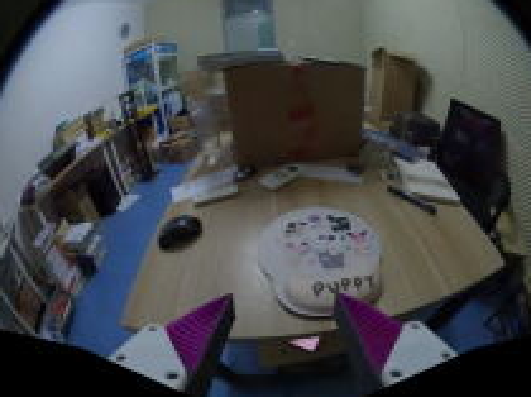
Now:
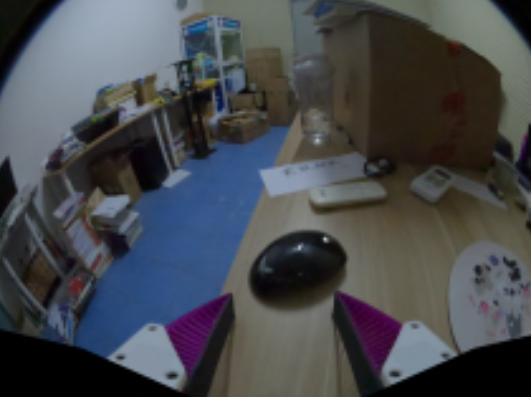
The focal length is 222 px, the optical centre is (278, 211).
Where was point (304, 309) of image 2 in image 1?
[179, 251]
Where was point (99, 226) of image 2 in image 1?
[70, 252]
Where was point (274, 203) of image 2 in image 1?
[176, 206]
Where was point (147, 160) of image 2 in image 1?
[102, 189]
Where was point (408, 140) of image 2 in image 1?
[266, 150]
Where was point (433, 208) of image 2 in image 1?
[272, 193]
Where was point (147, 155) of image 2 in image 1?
[101, 184]
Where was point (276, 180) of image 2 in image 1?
[180, 193]
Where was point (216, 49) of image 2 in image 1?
[154, 75]
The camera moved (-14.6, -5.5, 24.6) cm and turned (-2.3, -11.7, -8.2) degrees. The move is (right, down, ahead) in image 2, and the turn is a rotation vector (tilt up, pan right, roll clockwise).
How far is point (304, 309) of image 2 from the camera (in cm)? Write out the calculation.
Same point in image 1: (179, 251)
Lens distortion: too large to triangulate
Depth ≈ 19.9 cm
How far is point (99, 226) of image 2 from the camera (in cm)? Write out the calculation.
Same point in image 1: (70, 252)
Lens distortion: too large to triangulate
Depth ≈ 121.0 cm
